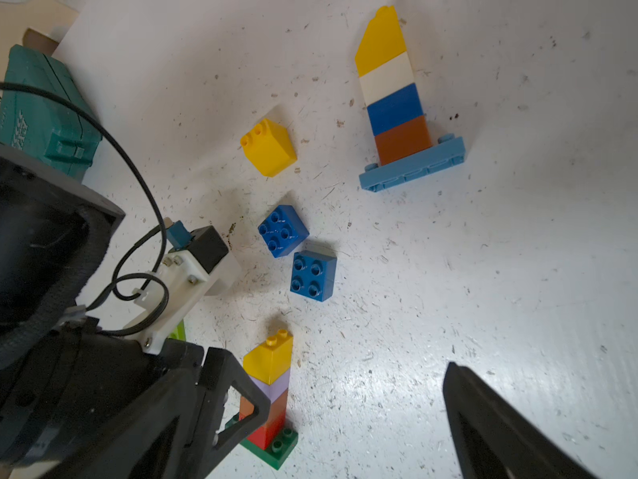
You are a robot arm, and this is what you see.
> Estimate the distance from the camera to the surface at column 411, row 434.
21.0 cm
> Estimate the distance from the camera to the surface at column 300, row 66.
23.5 cm
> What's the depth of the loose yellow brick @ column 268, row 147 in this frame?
22.3 cm
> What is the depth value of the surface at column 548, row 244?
16.7 cm
